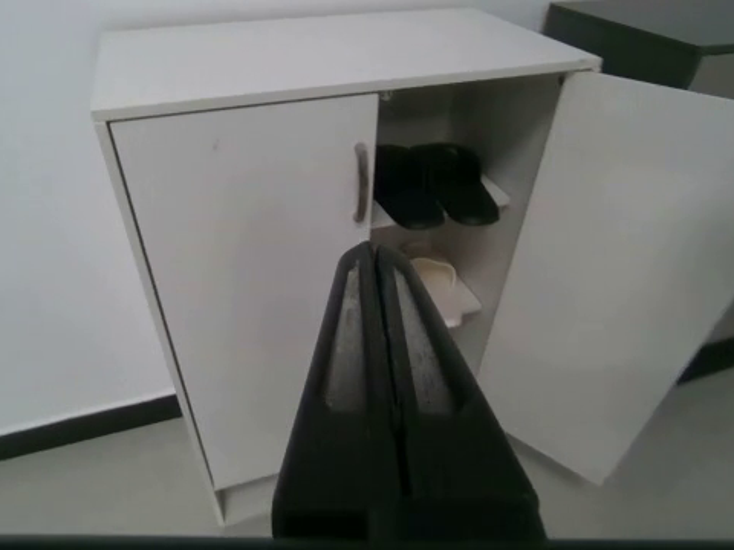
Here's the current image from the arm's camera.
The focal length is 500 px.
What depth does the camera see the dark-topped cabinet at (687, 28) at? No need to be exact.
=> 63 centimetres
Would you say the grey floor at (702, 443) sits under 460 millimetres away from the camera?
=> No
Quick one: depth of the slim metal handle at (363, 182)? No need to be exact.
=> 49 centimetres
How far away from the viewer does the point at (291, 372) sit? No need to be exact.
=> 63 centimetres
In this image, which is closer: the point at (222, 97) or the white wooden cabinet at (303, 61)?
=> The point at (222, 97)
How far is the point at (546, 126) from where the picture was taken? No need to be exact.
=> 58 centimetres
